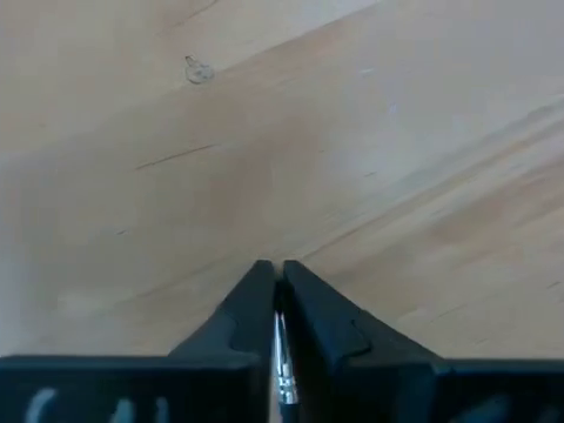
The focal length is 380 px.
1. Please tell me the depth of the spot at (119, 205) as seen from the camera. Answer in a sentence.
In camera coordinates, the spot at (119, 205) has a depth of 88 mm.
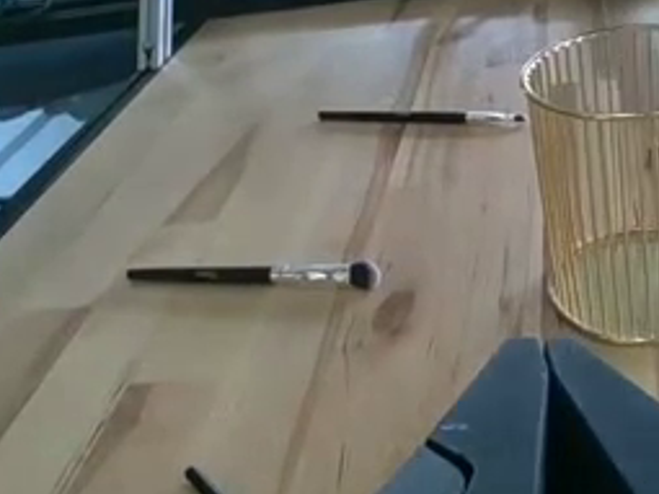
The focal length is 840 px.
2. Please tell me the depth of the spot at (115, 174) as seen from the camera. Answer in a sentence.
In camera coordinates, the spot at (115, 174) has a depth of 560 mm.
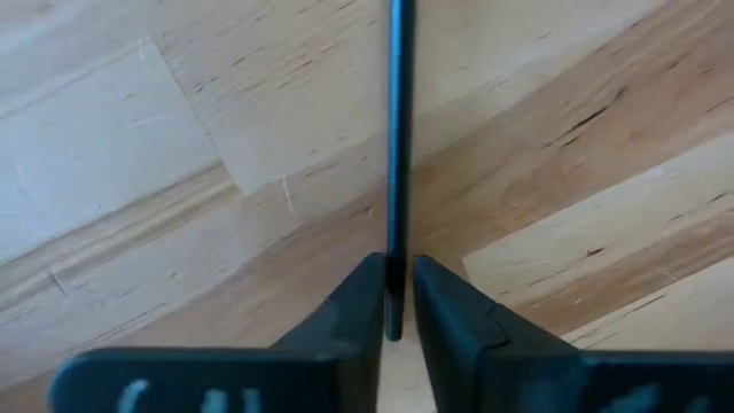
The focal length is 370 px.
3. Please tell me the depth of the spot at (93, 181) as seen from the camera. Answer in a sentence.
In camera coordinates, the spot at (93, 181) has a depth of 90 mm.
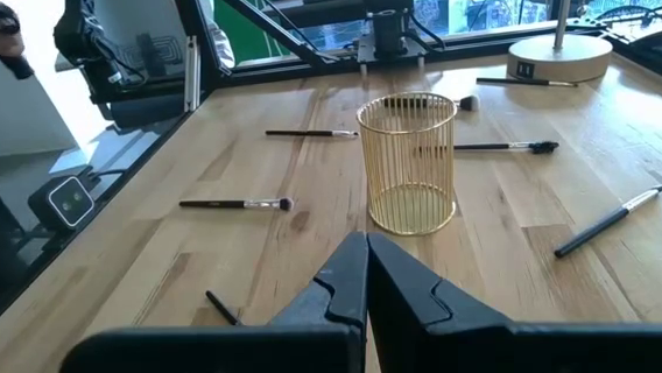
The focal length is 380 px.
4. Please tell me the depth of the cup located at (410, 181) as seen from the camera. Answer in a sentence.
In camera coordinates, the cup located at (410, 181) has a depth of 313 mm.
